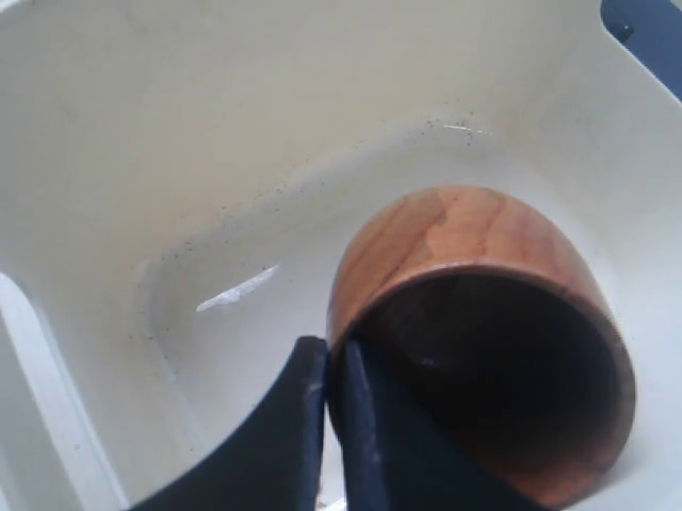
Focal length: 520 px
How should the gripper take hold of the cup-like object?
It should grip the object gently by its wall, with one finger inside the opening and the other outside.
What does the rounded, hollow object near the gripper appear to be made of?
It appears to be made of wood, as a grain pattern is visible on its surface.
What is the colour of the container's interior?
The interior of the container is off-white.
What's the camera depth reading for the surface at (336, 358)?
10.9 cm
